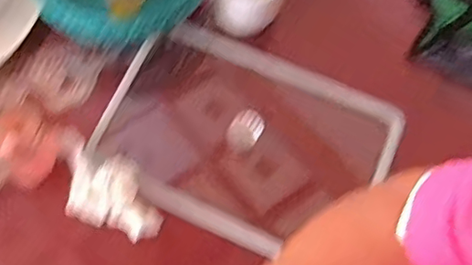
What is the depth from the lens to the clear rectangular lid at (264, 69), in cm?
57.2
